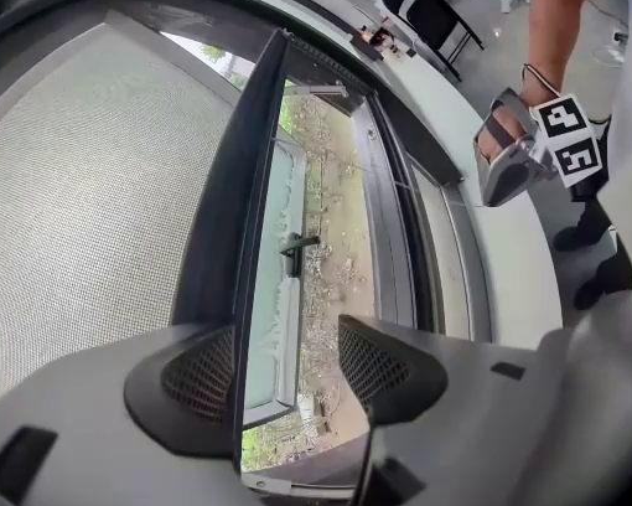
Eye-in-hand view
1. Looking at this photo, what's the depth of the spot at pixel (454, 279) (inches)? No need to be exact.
31 inches.
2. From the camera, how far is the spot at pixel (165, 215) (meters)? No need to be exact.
0.26 meters.
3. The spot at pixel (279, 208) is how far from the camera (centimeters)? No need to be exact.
51 centimeters.
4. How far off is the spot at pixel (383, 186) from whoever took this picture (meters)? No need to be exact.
0.37 meters.
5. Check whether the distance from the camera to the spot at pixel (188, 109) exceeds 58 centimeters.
Nope.
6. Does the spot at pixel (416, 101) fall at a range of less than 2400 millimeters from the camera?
Yep.
